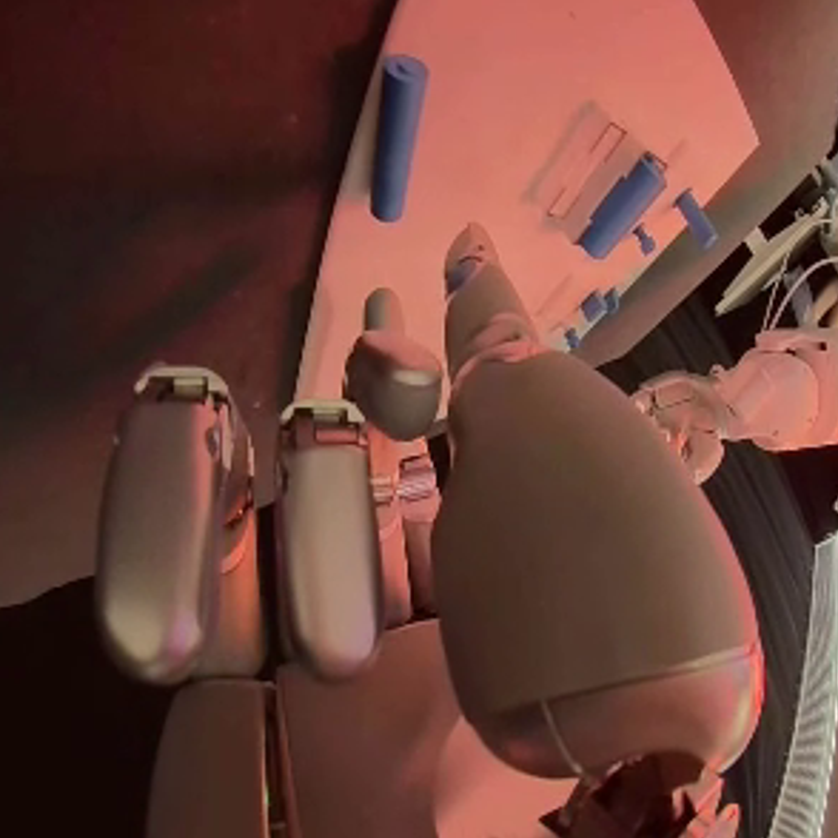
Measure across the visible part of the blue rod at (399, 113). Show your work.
True size ≈ 4.9 cm
Edges: (388, 221), (406, 54)
Size in the image = sqrt((406 - 388)^2 + (221 - 54)^2) = 168 px
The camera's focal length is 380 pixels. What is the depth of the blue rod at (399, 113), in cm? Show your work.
Distance = focal length * true size / size in the image = 380 * 4.9 / 168 = 11.1 cm
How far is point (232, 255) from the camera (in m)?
0.129
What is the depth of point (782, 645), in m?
1.483
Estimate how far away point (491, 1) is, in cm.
10.1
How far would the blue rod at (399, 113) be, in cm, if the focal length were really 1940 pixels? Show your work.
Distance = focal length * true size / size in the image = 1940 * 4.9 / 168 = 56.6 cm
